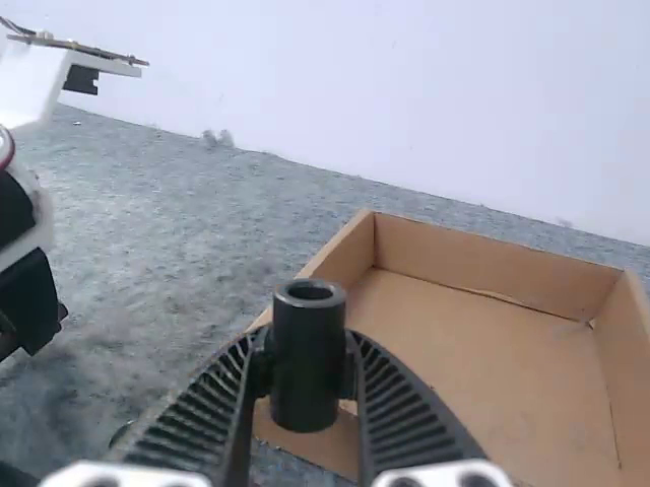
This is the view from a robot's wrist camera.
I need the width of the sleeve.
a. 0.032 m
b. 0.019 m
b. 0.019 m
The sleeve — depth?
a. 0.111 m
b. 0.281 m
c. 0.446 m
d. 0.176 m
a. 0.111 m
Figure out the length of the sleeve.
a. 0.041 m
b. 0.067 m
a. 0.041 m
